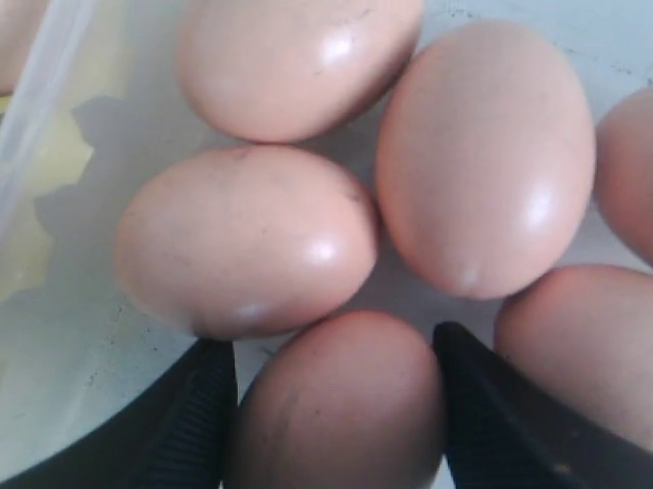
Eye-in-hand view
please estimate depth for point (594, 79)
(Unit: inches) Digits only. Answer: 5.3
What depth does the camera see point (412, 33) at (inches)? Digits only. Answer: 4.1
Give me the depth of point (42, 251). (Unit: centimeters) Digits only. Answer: 14.9
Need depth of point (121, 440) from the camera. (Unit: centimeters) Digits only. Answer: 7.3
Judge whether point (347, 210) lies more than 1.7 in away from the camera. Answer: yes
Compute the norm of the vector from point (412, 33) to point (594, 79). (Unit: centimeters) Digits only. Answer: 6.1
